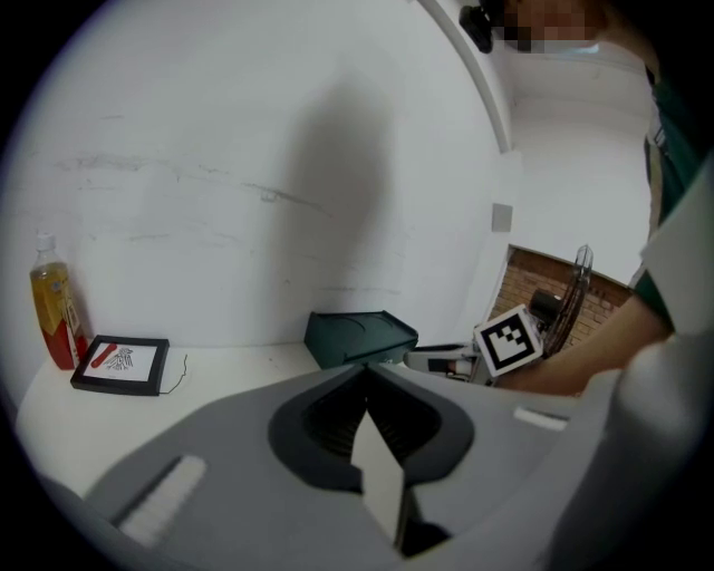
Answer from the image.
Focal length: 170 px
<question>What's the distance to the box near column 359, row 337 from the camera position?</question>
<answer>I'd say 33.4 centimetres.</answer>
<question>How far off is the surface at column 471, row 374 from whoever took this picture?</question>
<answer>Roughly 17.9 centimetres.</answer>
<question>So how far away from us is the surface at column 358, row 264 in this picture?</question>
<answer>39.0 centimetres from the camera.</answer>
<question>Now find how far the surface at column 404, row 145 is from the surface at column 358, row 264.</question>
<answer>About 33.1 centimetres, straight-line.</answer>
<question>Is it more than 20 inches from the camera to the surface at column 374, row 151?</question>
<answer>No.</answer>
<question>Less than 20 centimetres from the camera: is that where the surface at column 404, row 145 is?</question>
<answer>No.</answer>
